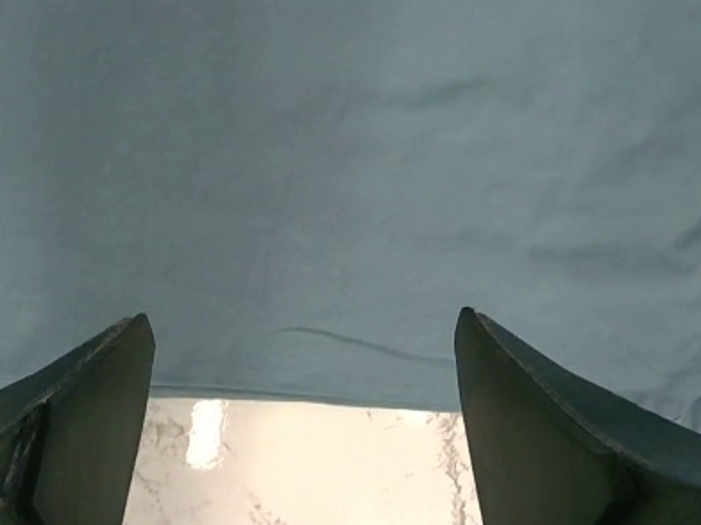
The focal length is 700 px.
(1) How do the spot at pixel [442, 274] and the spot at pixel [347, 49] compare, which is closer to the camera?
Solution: the spot at pixel [347, 49]
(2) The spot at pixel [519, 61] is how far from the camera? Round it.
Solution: about 33 centimeters
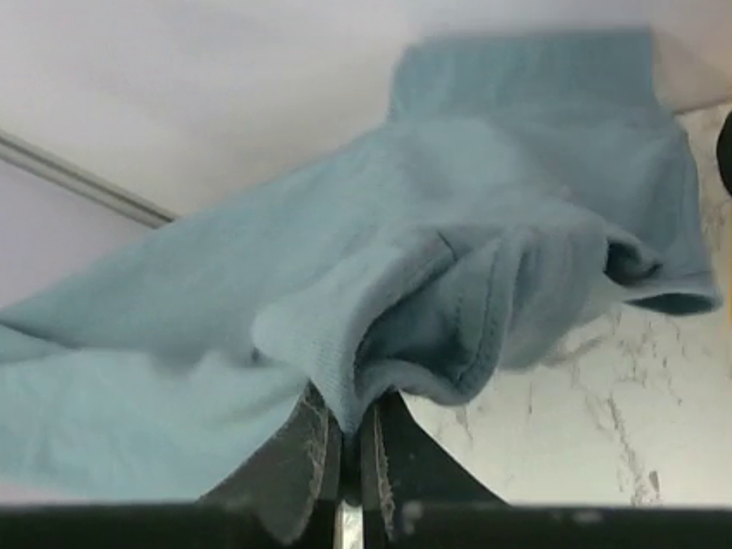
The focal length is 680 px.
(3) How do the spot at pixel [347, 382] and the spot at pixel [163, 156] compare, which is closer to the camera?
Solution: the spot at pixel [347, 382]
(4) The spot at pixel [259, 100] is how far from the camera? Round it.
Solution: about 71 centimeters
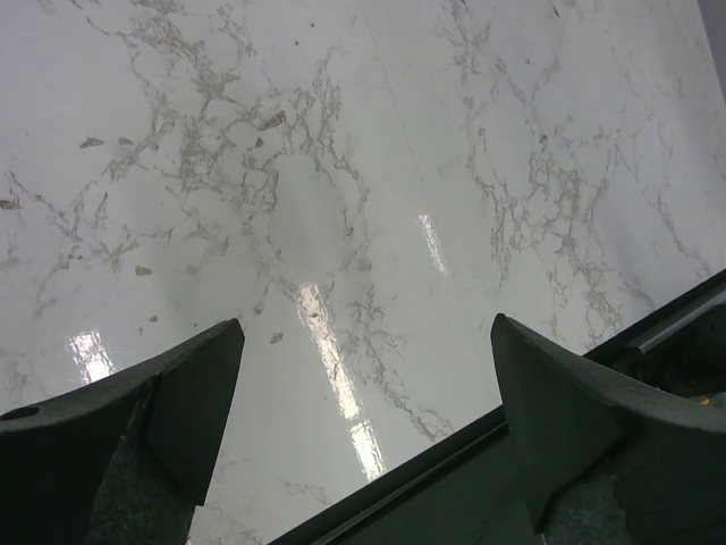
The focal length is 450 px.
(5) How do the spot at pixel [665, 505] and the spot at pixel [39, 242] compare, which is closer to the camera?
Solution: the spot at pixel [665, 505]
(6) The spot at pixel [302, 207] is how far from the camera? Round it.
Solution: about 35 centimeters
